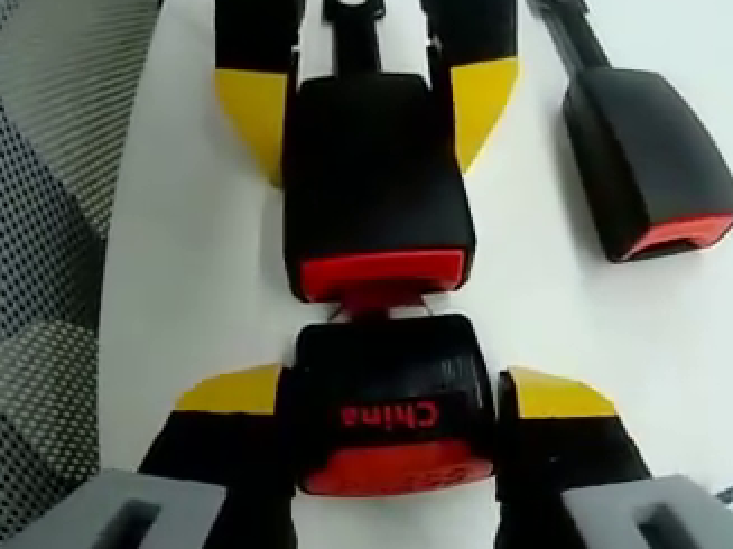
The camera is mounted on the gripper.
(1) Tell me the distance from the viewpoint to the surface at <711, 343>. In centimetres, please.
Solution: approx. 14.0 centimetres
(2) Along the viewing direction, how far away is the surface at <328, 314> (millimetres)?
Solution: approx. 142 millimetres
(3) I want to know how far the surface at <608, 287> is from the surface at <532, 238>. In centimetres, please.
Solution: approx. 3.2 centimetres
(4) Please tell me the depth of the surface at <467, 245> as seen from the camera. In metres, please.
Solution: approx. 0.119 metres
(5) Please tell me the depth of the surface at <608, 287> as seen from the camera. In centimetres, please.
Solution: approx. 14.8 centimetres
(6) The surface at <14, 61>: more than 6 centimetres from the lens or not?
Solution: yes
